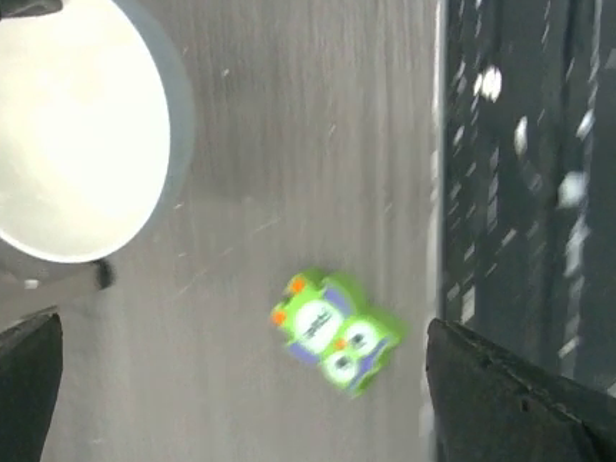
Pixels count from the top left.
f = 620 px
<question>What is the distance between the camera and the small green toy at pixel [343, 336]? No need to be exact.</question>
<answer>Close to 14 in.</answer>
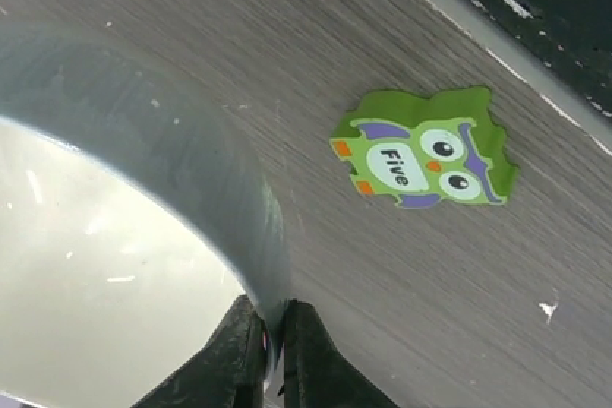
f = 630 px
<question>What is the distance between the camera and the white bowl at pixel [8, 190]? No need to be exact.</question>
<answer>Close to 7 in.</answer>
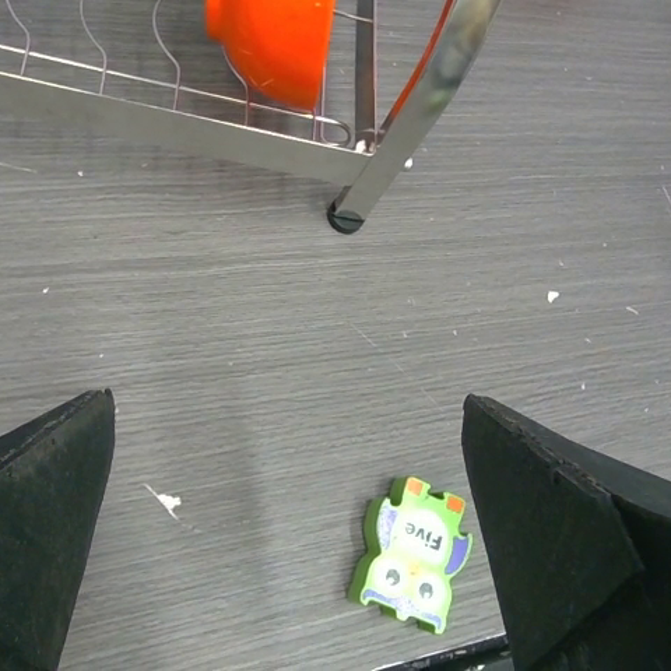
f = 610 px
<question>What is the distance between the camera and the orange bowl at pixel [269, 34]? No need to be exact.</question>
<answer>Close to 11 in.</answer>
